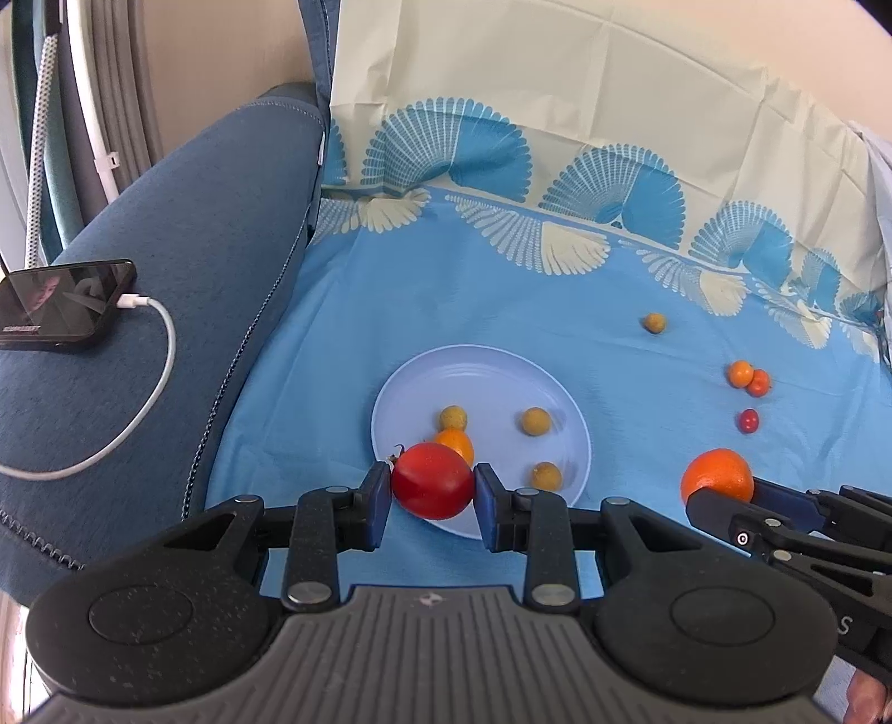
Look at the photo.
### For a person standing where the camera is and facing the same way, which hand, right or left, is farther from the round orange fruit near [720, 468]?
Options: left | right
left

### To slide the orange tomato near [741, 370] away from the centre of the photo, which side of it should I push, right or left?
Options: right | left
left

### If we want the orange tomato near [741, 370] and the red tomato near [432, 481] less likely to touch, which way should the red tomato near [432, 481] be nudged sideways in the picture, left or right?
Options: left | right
left

